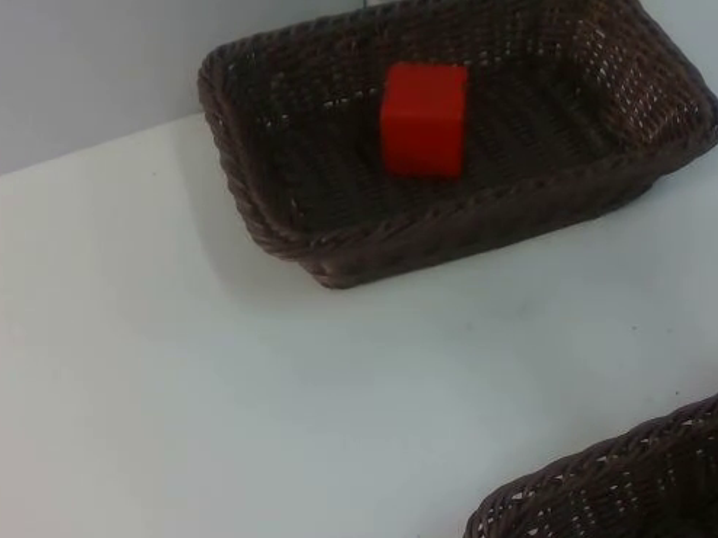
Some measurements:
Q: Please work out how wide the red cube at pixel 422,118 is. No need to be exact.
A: 5 cm.
